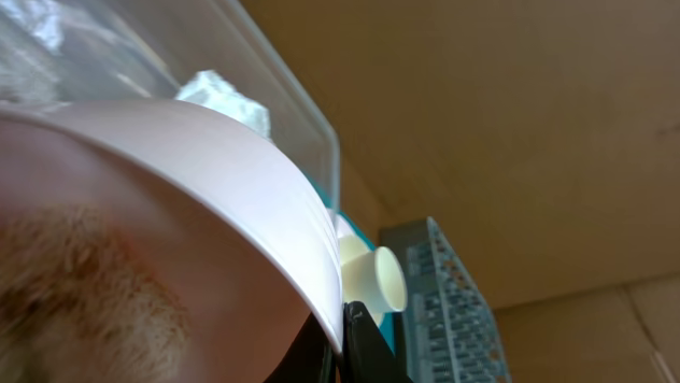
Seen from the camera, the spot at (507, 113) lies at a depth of 62.4 centimeters.
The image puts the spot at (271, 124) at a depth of 37.6 centimeters.
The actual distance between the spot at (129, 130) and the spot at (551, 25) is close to 61.4 centimeters.
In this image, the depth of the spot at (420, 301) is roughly 57.8 centimeters.
